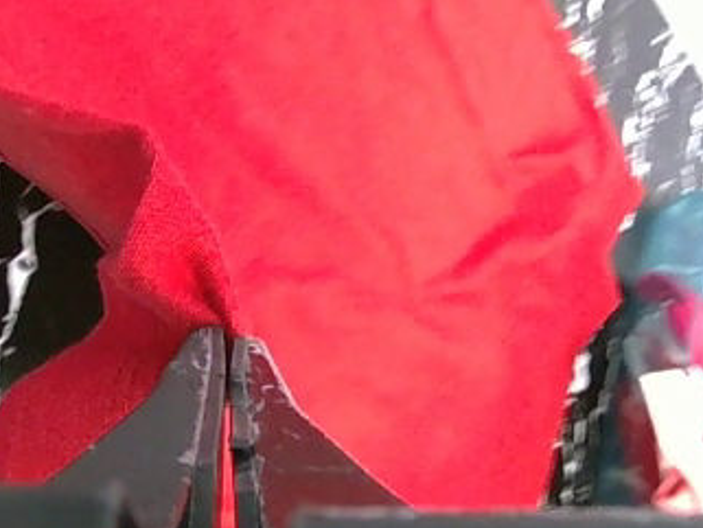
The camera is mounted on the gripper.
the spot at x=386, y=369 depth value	52 cm.
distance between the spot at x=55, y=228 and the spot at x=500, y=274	33 cm.
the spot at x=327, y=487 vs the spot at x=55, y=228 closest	The spot at x=327, y=487.
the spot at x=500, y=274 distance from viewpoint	60 cm.
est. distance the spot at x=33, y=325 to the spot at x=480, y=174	33 cm.
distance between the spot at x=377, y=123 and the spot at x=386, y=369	15 cm.
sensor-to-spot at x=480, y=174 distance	59 cm.
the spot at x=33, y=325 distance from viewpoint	36 cm.
